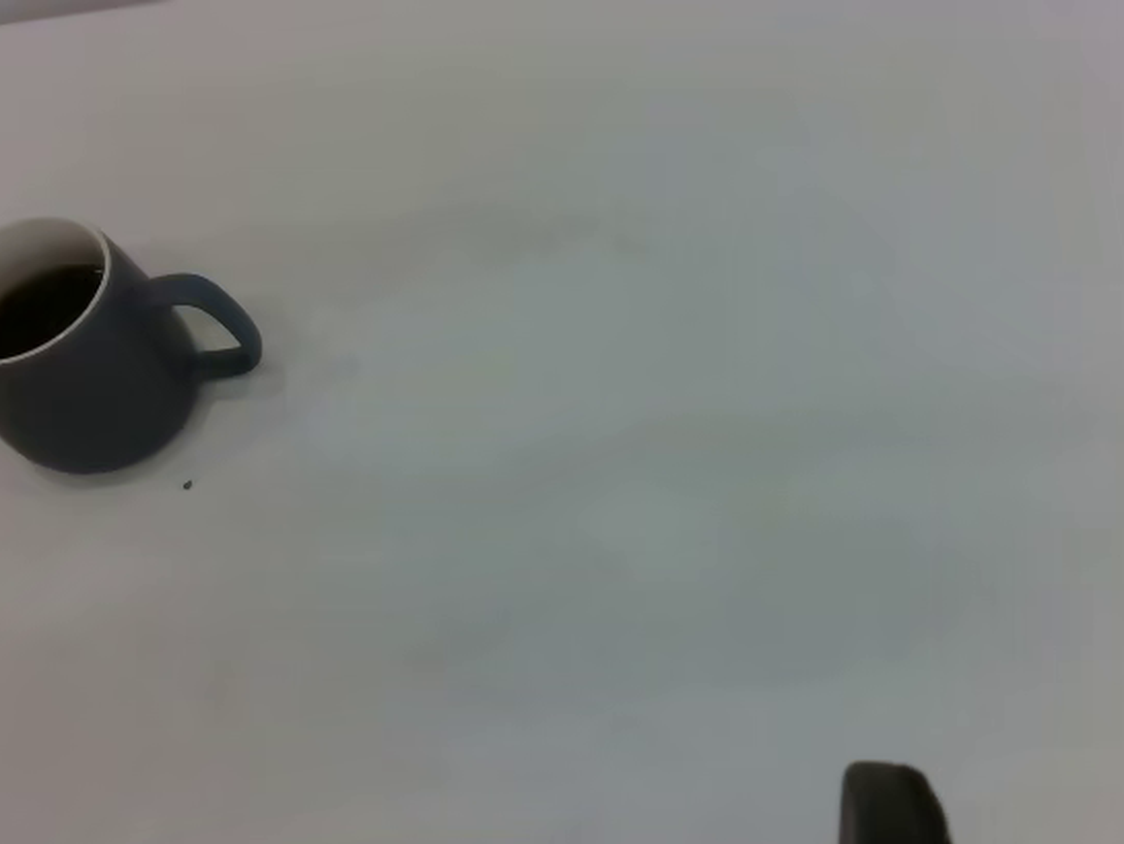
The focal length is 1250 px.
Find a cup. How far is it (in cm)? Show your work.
Location: (97, 370)
Edge pixels: (123, 252), (123, 467)
Size in pixels = 467 − 252 = 215 px
Physical size ≈ 9.7 cm
Distance from the camera = focal length × physical size ÷ size in pixels = 1250 × 9.7 ÷ 215 = 56.4 cm
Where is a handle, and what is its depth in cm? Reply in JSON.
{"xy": [172, 289], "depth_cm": 53.6}
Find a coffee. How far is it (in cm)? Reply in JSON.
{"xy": [48, 304], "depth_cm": 55.1}
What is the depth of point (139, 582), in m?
0.53
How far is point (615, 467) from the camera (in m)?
0.55
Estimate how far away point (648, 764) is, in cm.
48.0
